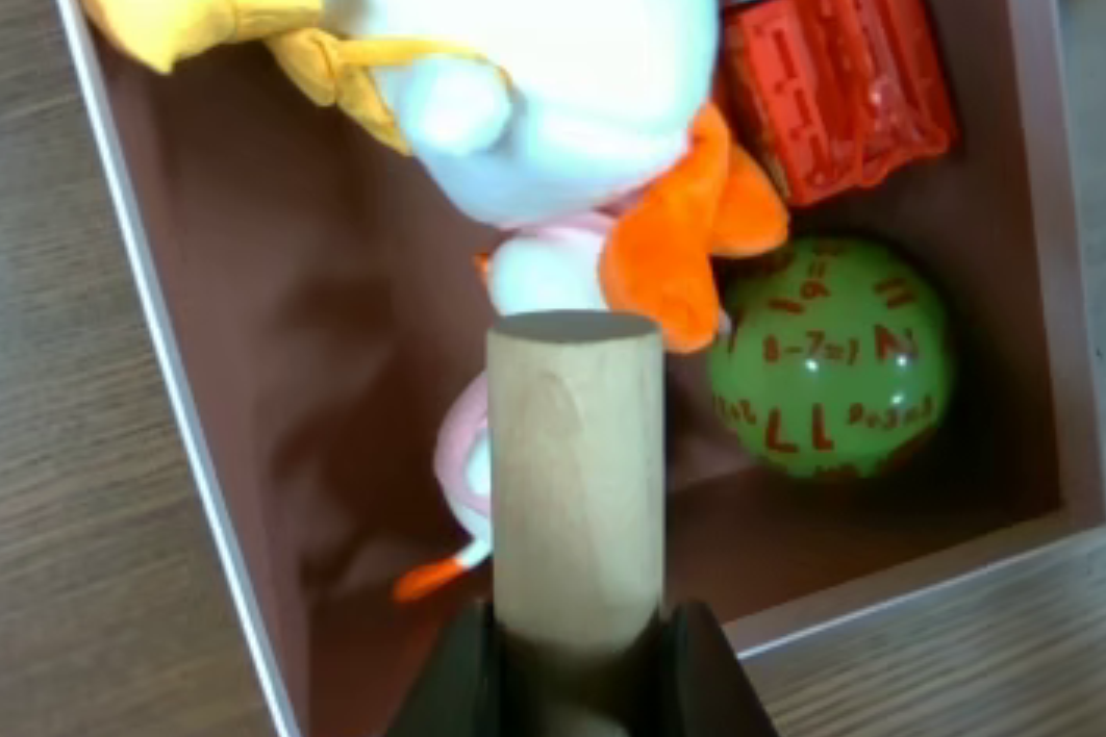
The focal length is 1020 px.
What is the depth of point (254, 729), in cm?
28.5
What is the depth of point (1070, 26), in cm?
32.0
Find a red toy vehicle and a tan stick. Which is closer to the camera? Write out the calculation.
Red toy vehicle: at (832, 67), depth ≈ 23.0 cm
Tan stick: at (576, 363), depth ≈ 8.2 cm
Comparison: 8.2 < 23.0
Closer: tan stick
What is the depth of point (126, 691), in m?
0.275
